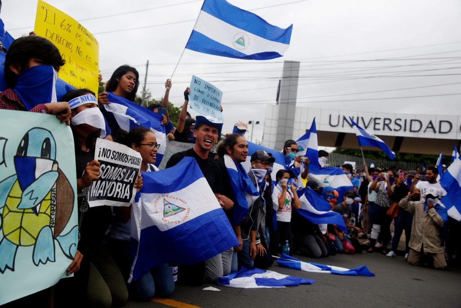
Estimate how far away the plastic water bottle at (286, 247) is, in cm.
737.1
